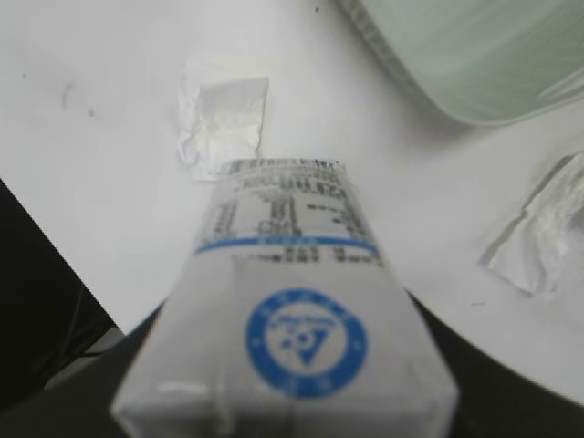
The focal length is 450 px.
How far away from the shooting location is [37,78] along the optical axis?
0.903 ft

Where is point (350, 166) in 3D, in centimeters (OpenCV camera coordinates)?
(3.6, -2.2, 27.9)

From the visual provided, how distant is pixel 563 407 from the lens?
0.197 feet

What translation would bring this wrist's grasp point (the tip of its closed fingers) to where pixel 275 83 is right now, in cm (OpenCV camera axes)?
(-1.0, -9.6, 14.8)

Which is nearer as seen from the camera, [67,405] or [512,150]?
[67,405]

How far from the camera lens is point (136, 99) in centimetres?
27.5

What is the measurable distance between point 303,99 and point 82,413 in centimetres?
23.1

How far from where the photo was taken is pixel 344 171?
0.899 feet

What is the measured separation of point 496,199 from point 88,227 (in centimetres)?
26.4

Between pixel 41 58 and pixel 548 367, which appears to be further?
pixel 548 367

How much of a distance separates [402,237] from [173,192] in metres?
0.151

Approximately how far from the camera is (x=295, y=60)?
26.5cm

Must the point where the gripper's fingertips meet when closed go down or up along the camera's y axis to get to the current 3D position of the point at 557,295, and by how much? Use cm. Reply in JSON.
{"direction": "down", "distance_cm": 3.5}

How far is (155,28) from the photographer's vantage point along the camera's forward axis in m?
0.264

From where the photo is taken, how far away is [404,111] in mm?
269

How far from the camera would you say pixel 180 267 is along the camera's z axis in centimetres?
30.2

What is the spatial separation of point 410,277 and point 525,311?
0.260 feet

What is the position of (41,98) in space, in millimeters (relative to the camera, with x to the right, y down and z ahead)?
(-155, -64, 278)

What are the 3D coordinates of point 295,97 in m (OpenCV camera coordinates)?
(0.001, -0.063, 0.270)

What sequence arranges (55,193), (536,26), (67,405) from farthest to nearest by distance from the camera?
(55,193) > (536,26) > (67,405)

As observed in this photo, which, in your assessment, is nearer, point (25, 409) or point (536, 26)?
point (25, 409)

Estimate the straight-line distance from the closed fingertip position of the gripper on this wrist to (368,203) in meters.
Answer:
0.172

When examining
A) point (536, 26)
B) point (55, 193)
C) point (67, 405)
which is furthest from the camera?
point (55, 193)

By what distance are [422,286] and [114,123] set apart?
0.224 m

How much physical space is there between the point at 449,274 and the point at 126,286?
21.7 cm

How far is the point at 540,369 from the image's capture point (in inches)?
12.11

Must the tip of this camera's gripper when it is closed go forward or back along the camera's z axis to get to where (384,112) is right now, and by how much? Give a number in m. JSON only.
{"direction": "forward", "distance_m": 0.149}
